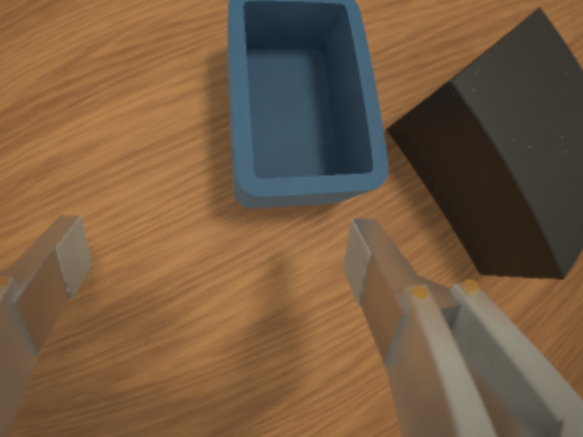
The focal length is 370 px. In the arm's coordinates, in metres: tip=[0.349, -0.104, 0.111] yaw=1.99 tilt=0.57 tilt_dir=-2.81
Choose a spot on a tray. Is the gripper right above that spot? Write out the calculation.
Tray: at (301, 100)
Where the gripper would land: (217, 244)
Offset right in the picture ≈ 0.046 m
Offset up in the picture ≈ 0.078 m
Picture right, in the arm's axes = (cos(yaw), sin(yaw)) = (cos(1.99), sin(1.99)) = (-0.407, 0.913)
Picture up, in the arm's axes = (-sin(yaw), cos(yaw)) = (-0.913, -0.407)
Move = offset right × picture right + offset up × picture up = 0.046 × (-0.407, 0.913) + 0.078 × (-0.913, -0.407) = (-0.090, 0.010) m
New position = tip + move = (0.349, -0.104) + (-0.090, 0.010) = (0.259, -0.094) m
Length of the move = √((-0.090)² + 0.010²) = 0.091 m
Lined up (within 0.02 m)? 0.091 ≥ 0.02, so no
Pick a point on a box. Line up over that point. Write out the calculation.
Box: at (517, 153)
Where the gripper would land: (217, 244)
Offset right in the picture ≈ 0.130 m
Offset up in the picture ≈ 0.033 m
Picture right, in the arm's axes = (cos(yaw), sin(yaw)) = (cos(1.99), sin(1.99)) = (-0.407, 0.913)
Picture up, in the arm's axes = (-sin(yaw), cos(yaw)) = (-0.913, -0.407)
Move = offset right × picture right + offset up × picture up = 0.130 × (-0.407, 0.913) + 0.033 × (-0.913, -0.407) = (-0.083, 0.105) m
New position = tip + move = (0.349, -0.104) + (-0.083, 0.105) = (0.266, 0.001) m
Length of the move = √((-0.083)² + 0.105²) = 0.134 m
Already lined up (within 0.02 m)? 0.134 ≥ 0.02, so no
